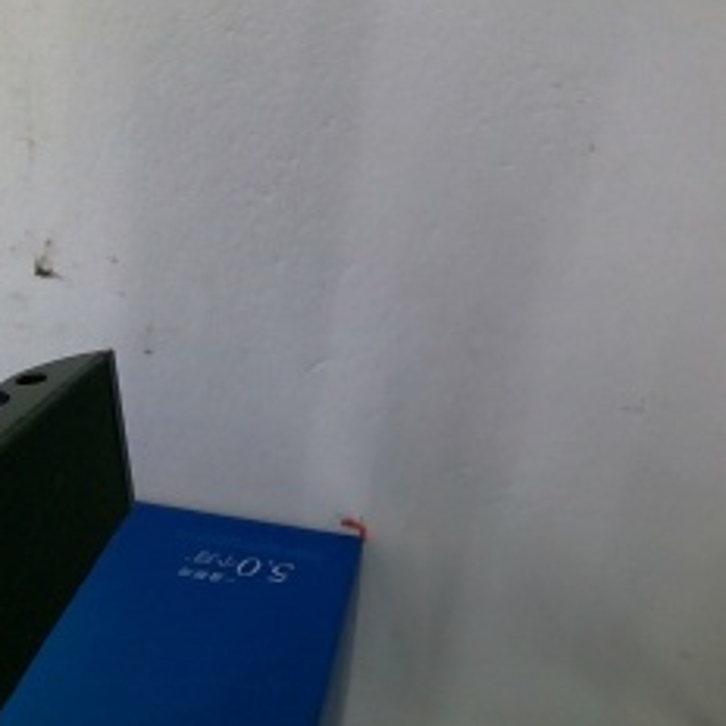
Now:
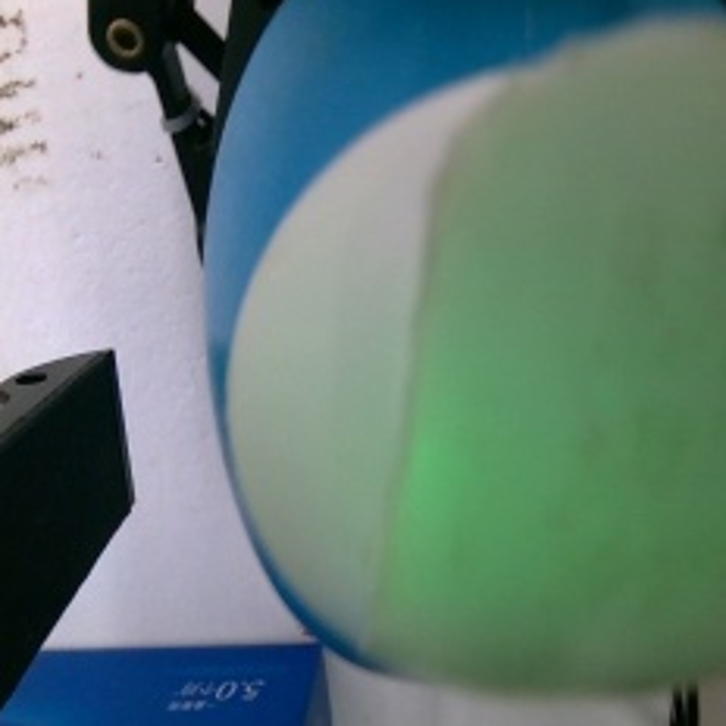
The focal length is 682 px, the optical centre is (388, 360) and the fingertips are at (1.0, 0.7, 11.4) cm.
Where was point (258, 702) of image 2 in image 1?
[286, 586]
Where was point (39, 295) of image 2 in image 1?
[104, 41]
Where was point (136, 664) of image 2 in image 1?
[141, 520]
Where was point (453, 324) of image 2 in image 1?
out of view
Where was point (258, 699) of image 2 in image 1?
[286, 583]
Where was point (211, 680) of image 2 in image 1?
[230, 553]
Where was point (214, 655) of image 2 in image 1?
[236, 527]
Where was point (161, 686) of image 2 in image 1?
[171, 549]
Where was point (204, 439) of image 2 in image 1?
[271, 267]
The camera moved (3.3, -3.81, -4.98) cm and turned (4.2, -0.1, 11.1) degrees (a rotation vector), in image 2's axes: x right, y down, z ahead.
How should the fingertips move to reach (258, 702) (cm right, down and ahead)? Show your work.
In image 1: (286, 586)
Lens distortion: small
Without the rotation = (286, 586) rotated by (-4.2, 0.1, -11.1) degrees = (336, 659)
Disparity in x = 336 - 258 = 78 px
Pixels from centre = 336 - 388 = -52 px
Depth = (focal length × move right - pixels from centre × move ahead) / disparity = (682 × 3.3 - (-52) × (-4.98)) / 78 = (2250.6 - 258.96) / 78 = 1991.64 / 78 = 25.5 cm
Right of the camera = (x - centre x) × depth / focal length = (258 - 388) × 25.5 / 682 = -4.9 cm
Down from the camera = (y - centre y) × depth / focal length = (702 - 360) × 25.5 / 682 = 12.8 cm
From the fingertips = (right, down, depth) - fingertips = (-4.9, 12.8, 25.5) - (1.0, 0.7, 11.4) = (-5.9, 12.1, 14.1) cm
Between the fingers? no
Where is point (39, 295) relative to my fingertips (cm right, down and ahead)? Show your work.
In image 1: (104, 41)
Lens distortion: small
Without the rotation = (104, 41) rotated by (-4.2, 0.1, -11.1) degrees = (63, 158)
Disparity in y = 158 - 295 = -137 px
Pixels from centre = 158 - 360 = -202 px
Depth = (focal length × move down - pixels from centre × move ahead) / disparity = (682 × (-3.81) - (-202) × (-4.98)) / (-137) = (-2598.42 - 1005.96) / (-137) = -3604.38 / (-137) = 26.3 cm
Right of the camera = (x - centre x) × depth / focal length = (39 - 388) × 26.3 / 682 = -13.5 cm
Down from the camera = (y - centre y) × depth / focal length = (295 - 360) × 26.3 / 682 = -2.5 cm
From the fingertips = (right, down, depth) - fingertips = (-13.5, -2.5, 26.3) - (1.0, 0.7, 11.4) = (-14.5, -3.2, 14.9) cm
Between the fingers? no
